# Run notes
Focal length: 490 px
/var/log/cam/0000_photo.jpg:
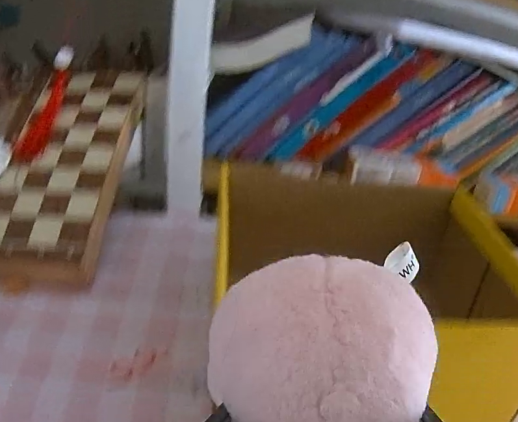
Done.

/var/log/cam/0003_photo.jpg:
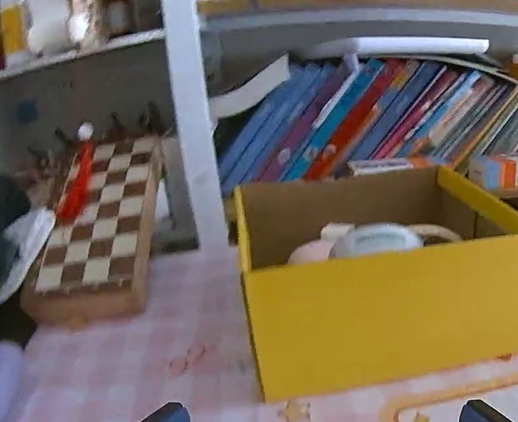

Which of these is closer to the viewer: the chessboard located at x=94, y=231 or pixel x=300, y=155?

chessboard located at x=94, y=231

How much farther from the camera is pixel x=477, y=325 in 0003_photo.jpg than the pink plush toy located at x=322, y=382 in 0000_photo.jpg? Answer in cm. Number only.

24.1

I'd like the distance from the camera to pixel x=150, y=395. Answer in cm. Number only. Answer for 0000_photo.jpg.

34.2

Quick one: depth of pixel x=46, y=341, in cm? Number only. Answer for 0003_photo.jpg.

49.3

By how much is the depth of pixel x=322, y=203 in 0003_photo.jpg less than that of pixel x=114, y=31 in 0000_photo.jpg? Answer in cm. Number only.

23.0

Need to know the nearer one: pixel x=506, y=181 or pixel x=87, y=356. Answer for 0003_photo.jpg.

pixel x=87, y=356

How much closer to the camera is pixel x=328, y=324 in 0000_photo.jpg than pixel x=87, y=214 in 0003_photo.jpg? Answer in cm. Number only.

46.4

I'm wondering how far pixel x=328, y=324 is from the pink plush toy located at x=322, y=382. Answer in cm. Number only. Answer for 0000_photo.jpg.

1.6

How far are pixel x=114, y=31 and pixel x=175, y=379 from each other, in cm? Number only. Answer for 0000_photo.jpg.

61.8

